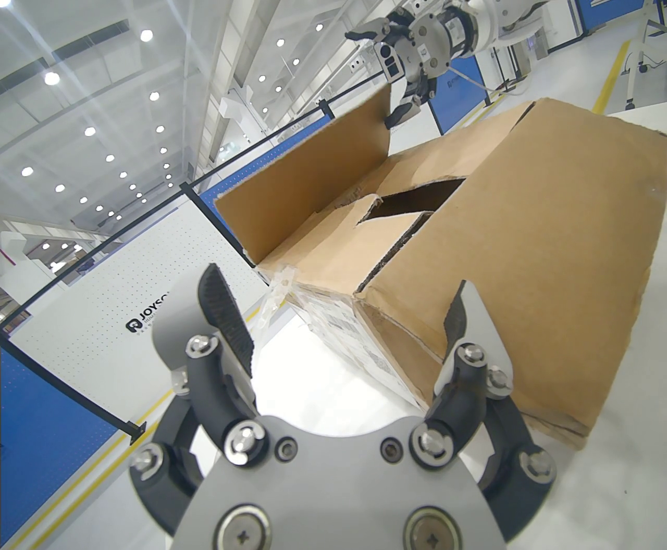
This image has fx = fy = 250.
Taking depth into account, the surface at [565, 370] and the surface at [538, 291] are 4.2 cm apart.
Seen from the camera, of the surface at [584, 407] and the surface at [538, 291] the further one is the surface at [538, 291].
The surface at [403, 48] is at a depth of 31.1 cm.
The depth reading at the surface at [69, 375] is 145.8 cm.
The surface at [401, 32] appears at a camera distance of 29.1 cm.
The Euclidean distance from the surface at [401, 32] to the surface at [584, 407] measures 41.0 cm.
